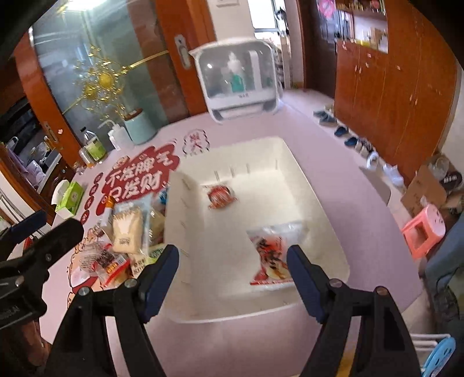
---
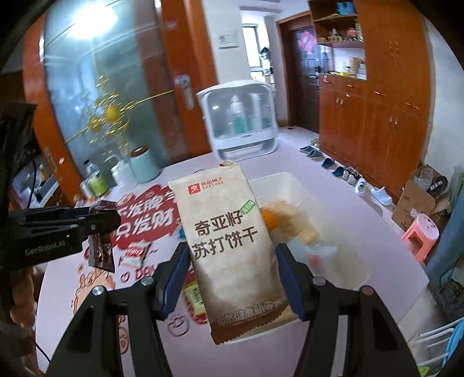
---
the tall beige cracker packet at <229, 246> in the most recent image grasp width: 5.5 cm
